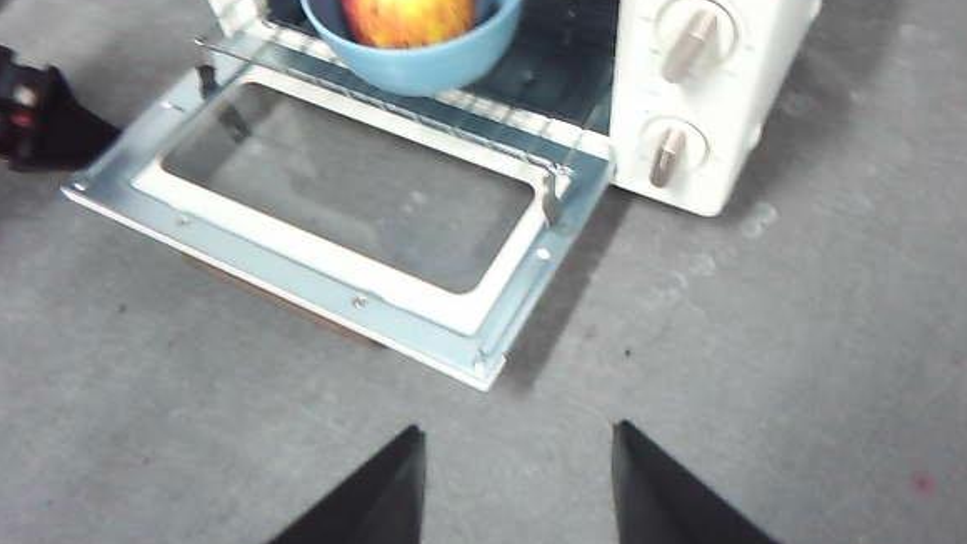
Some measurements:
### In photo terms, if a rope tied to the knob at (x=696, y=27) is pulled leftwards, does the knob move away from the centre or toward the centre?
Toward the centre.

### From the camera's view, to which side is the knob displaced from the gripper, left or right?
Right.

